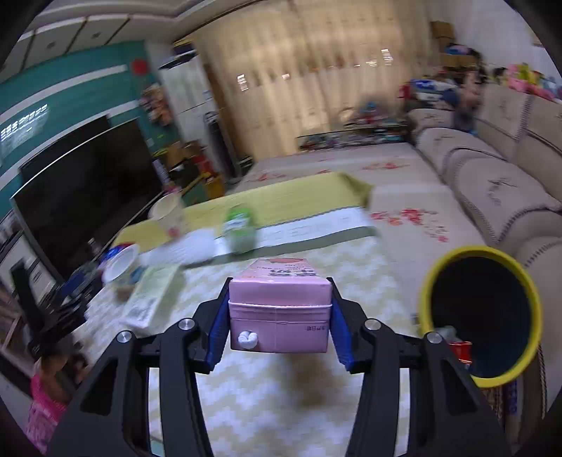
Q1. Estimate how far from the lens the spot at (x=280, y=155) is.
A: 4.28 m
B: 2.81 m
A1. B

Q2. Estimate how far from the lens the spot at (x=229, y=144) is.
A: 8.77 m
B: 2.38 m
C: 4.57 m
A2. B

Q3. Estimate how far from the lens the spot at (x=379, y=67) is.
A: 0.56 m
B: 1.00 m
C: 3.19 m
D: 1.79 m
A3. D

Q4. Estimate how far from the lens the spot at (x=245, y=211) is.
A: 0.18 m
B: 0.34 m
A4. B

